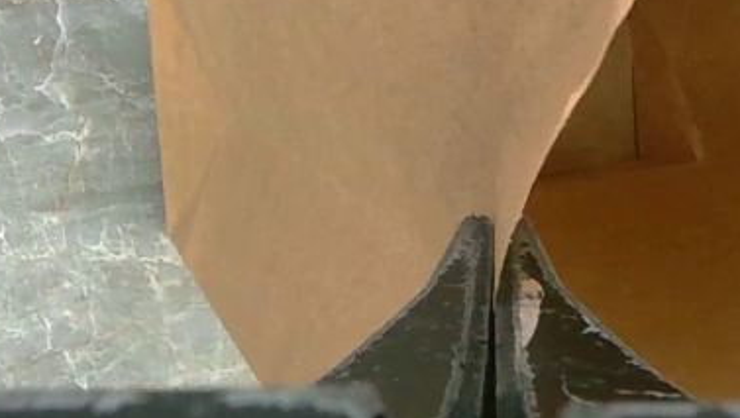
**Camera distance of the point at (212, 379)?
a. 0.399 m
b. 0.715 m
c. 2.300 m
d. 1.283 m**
a. 0.399 m

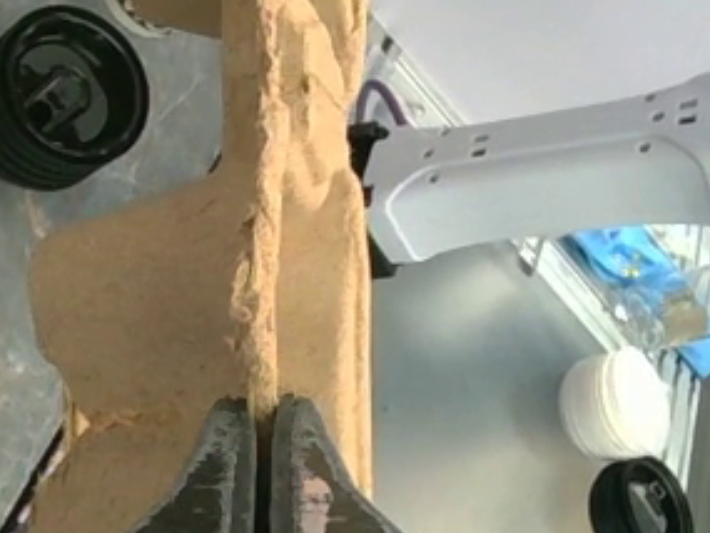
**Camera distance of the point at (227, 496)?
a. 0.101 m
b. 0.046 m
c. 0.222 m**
a. 0.101 m

